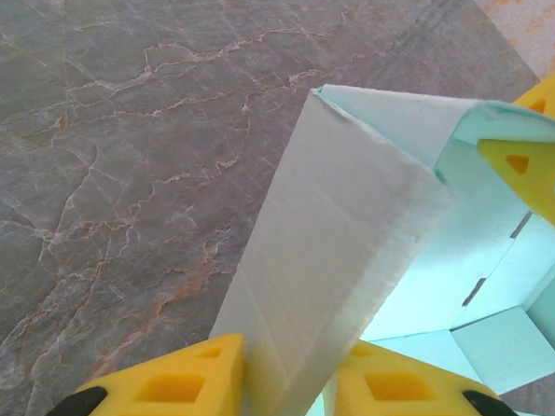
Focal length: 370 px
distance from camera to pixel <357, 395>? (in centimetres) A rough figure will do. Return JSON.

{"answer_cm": 6}

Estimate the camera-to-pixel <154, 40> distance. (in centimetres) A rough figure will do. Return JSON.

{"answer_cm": 21}

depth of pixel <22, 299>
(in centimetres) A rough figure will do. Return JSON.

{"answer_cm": 12}

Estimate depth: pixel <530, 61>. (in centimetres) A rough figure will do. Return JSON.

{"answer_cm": 56}

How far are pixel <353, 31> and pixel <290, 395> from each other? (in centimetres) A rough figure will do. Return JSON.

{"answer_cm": 32}

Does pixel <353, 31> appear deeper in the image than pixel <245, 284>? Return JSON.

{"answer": true}

